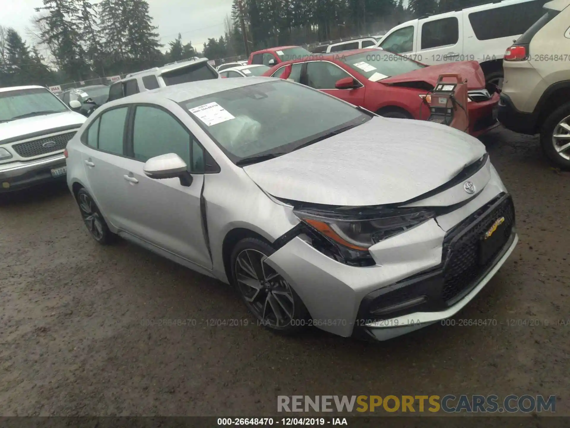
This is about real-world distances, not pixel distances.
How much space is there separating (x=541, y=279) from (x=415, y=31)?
24.0ft

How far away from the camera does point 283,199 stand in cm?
256

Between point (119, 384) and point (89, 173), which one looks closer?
point (119, 384)

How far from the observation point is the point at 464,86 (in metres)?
4.79

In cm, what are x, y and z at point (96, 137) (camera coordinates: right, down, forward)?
(-193, -78, 439)

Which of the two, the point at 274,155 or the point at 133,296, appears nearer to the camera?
the point at 274,155

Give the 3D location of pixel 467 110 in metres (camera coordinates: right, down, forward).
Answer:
(2.16, -1.23, 5.09)

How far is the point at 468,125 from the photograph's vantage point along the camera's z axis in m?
4.98

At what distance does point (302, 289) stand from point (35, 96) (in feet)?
26.1

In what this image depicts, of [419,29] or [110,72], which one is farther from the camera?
[110,72]

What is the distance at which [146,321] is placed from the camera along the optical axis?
11.3 ft

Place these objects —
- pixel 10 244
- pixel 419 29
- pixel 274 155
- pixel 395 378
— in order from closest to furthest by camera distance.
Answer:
pixel 395 378 < pixel 274 155 < pixel 10 244 < pixel 419 29

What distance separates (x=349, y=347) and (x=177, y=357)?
119cm

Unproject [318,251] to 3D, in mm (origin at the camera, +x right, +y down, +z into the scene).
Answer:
(186, 205, 2365)

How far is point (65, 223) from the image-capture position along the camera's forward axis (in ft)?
19.7

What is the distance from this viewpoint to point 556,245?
11.2 feet

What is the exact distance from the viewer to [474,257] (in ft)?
8.13

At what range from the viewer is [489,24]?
8055 mm

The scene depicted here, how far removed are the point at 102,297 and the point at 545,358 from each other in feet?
11.4

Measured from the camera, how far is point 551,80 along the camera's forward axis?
14.7 feet

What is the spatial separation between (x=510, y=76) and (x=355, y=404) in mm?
4214

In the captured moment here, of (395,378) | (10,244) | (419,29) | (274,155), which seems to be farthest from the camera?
(419,29)

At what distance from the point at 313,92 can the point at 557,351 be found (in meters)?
2.76
